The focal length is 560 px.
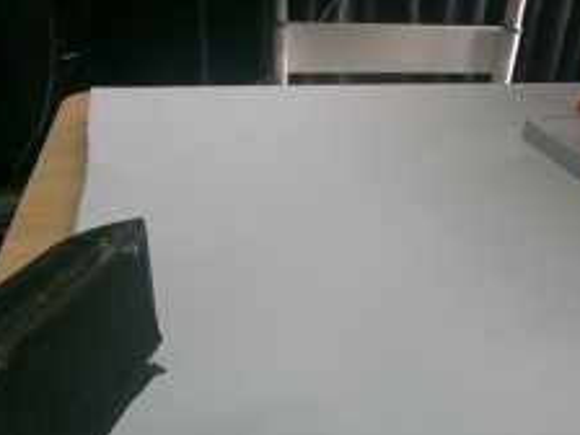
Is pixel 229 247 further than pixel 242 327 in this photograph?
Yes

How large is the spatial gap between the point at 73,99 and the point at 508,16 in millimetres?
1407

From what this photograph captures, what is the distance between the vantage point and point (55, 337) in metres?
0.072

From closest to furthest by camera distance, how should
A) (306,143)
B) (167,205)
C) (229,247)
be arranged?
(229,247)
(167,205)
(306,143)

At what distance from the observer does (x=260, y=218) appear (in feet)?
0.840

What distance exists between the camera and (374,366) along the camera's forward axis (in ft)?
0.585

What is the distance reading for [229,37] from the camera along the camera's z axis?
58.38 inches

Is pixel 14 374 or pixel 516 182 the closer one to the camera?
pixel 14 374

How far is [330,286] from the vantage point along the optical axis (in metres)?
0.214

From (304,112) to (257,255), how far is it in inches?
6.58

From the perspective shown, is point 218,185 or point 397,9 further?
point 397,9

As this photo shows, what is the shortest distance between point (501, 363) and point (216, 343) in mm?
94

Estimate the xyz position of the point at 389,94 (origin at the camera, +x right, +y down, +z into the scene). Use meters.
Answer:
(0.075, -0.092, 0.415)

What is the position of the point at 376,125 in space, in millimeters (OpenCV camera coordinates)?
(57, -59, 358)

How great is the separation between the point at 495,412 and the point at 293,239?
0.112m

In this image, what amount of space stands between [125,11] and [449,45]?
2.942 ft

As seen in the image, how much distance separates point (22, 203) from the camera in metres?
0.305

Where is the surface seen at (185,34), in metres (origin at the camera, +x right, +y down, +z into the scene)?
(-0.258, -0.459, 1.464)

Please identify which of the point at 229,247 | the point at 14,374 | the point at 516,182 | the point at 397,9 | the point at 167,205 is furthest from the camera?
the point at 397,9

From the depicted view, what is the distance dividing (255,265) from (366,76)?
1.721m

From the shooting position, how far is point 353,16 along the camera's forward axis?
154.8cm

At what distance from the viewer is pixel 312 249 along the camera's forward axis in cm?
23.6

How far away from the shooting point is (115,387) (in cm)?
8.5
